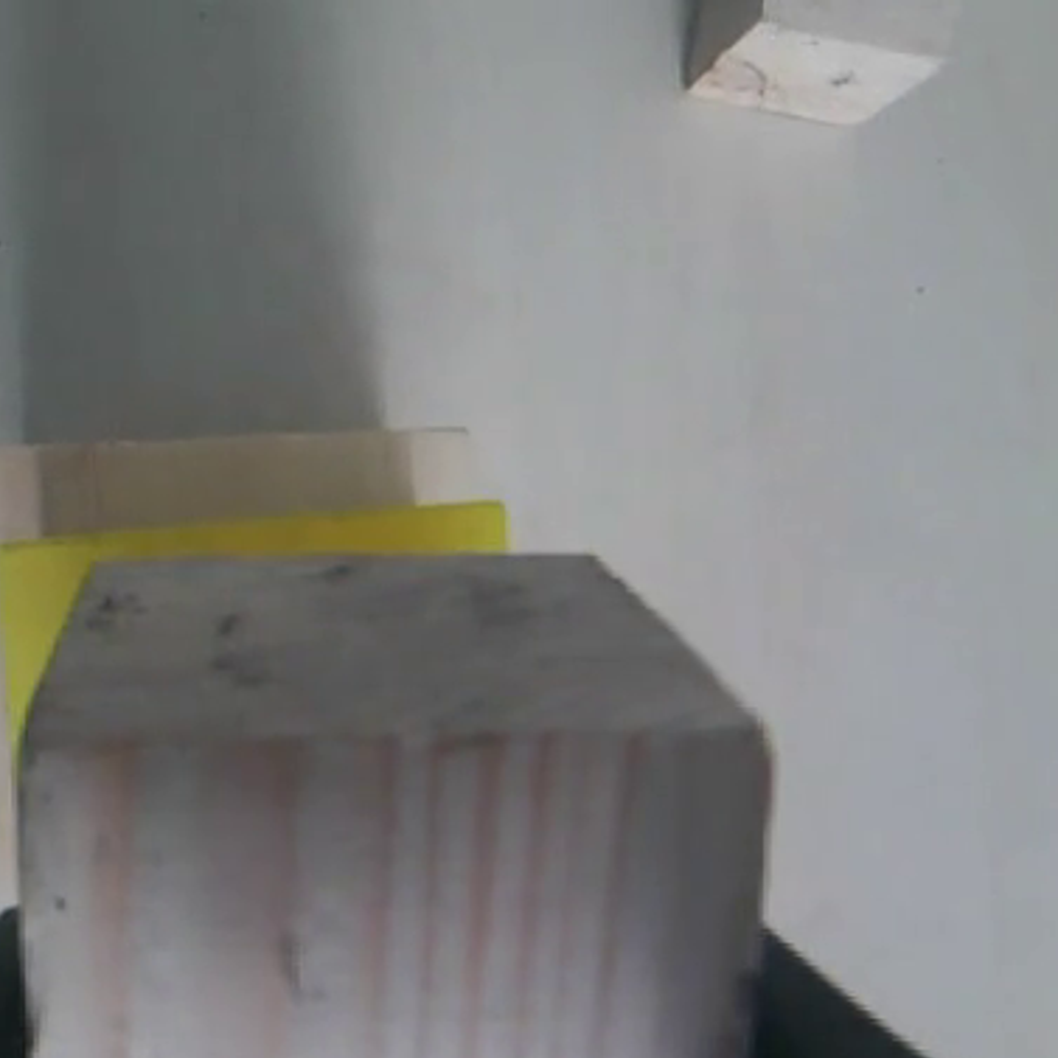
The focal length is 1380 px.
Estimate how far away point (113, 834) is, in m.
0.081
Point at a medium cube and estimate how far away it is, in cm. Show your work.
Pixel: (399, 952)
Edges: (21, 949), (761, 949)
Size in pixels = 761 − 21 = 740 px
Real size ≈ 4.6 cm
Depth = focal length × real size ÷ size in pixels = 1380 × 4.6 ÷ 740 = 8.6 cm
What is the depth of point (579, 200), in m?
0.307
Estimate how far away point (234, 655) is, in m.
0.095
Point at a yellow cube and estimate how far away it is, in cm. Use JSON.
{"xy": [43, 601], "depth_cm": 15.8}
